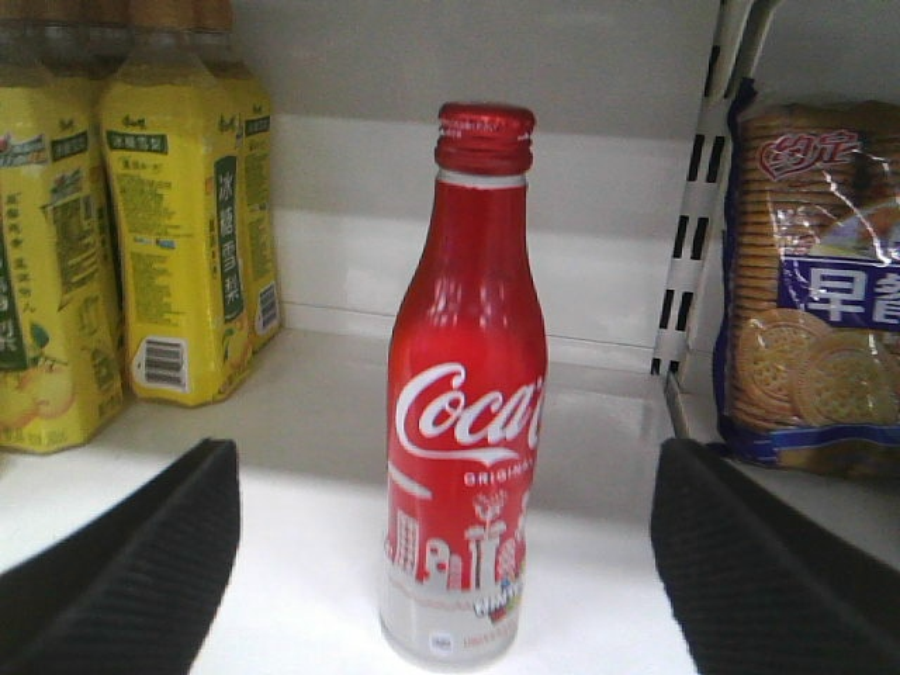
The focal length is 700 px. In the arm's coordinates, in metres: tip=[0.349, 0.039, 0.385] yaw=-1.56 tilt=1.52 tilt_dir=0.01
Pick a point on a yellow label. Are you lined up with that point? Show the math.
Yellow label: at (170, 134)
Going straight down, the gripper lands: below the picture
Offset right in the picture ~ -0.134 m
Offset up in the picture ~ 0.253 m
Picture right, in the arm's axes = (cos(yaw), sin(yaw)) = (cos(-1.56), sin(-1.56)) = (0.011, -1.000)
Picture up, in the arm's axes = (-sin(yaw), cos(yaw)) = (1.000, 0.011)
Move = offset right * picture right + offset up * picture up = -0.134 * (0.011, -1.000) + 0.253 * (1.000, 0.011) = (0.252, 0.137) m
New position = tip + move = (0.349, 0.039) + (0.252, 0.137) = (0.601, 0.176) m
Length of the move = sqrt(0.252**2 + 0.137**2) = 0.287 m
Lined up (within 0.02 m)? 0.287 >= 0.02, so no
